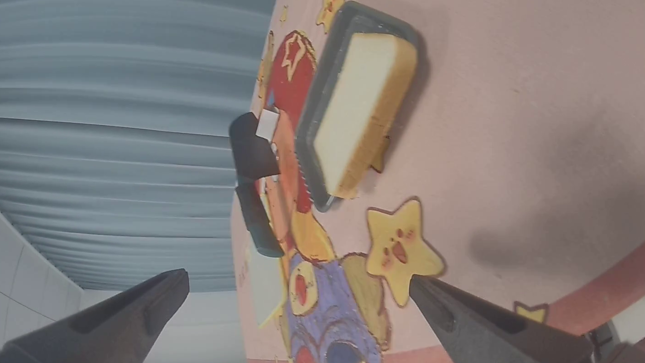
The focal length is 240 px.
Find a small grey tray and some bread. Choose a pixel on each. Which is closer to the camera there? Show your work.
Small grey tray: at (353, 18), depth ~ 16.1 cm
Bread: at (378, 69), depth ~ 11.1 cm
Depths: 11.1 < 16.1
Closer to the camera: bread
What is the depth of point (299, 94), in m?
0.286
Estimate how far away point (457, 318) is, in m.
0.061
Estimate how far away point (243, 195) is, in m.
0.294
